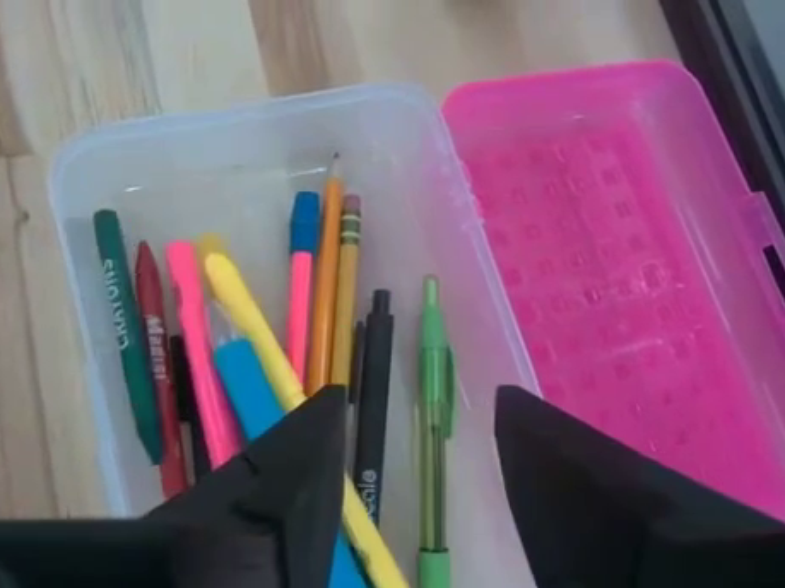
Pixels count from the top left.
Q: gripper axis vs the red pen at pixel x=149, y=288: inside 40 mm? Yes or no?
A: no
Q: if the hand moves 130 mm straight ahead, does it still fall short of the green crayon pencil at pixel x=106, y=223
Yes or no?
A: no
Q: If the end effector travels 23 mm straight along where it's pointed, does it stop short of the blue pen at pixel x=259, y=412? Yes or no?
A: yes
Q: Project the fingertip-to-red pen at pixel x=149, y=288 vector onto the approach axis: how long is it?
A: approx. 78 mm
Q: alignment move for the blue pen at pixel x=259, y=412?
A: 45 mm left, then 34 mm down
